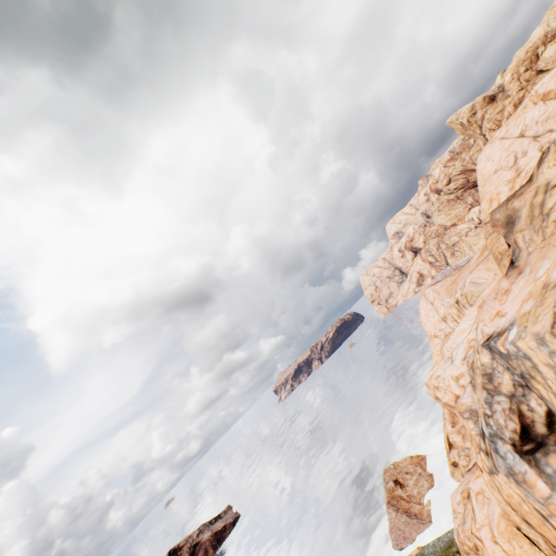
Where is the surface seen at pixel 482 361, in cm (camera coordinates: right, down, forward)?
(830, 340, 1128)

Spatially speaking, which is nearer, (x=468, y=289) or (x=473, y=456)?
(x=468, y=289)

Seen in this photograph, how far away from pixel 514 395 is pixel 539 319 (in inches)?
150

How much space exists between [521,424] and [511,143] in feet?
100.0

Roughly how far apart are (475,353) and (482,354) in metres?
0.96

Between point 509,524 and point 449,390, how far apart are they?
36.5ft

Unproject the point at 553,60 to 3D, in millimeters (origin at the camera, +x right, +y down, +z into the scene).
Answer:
(73112, -57683, 73688)

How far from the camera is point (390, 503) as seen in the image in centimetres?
4000

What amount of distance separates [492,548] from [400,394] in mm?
53636

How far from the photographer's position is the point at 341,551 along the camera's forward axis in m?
43.0

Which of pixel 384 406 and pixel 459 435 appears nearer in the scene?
pixel 459 435

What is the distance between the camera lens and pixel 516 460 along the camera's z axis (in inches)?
396

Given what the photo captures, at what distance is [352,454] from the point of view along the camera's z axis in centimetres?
6450

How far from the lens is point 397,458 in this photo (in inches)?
1984

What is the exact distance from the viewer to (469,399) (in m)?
14.0

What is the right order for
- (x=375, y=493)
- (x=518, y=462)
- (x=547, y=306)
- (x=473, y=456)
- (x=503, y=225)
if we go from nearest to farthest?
(x=547, y=306) < (x=518, y=462) < (x=503, y=225) < (x=473, y=456) < (x=375, y=493)

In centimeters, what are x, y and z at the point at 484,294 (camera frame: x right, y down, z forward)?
(1829, 142, 2464)

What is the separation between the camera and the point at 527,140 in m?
27.0

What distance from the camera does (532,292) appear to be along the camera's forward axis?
941 cm

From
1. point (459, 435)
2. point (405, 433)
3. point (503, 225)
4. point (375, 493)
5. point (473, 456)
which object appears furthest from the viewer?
point (405, 433)

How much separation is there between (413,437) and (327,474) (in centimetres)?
2640

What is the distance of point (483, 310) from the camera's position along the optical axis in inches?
473

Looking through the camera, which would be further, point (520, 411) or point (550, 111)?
point (550, 111)
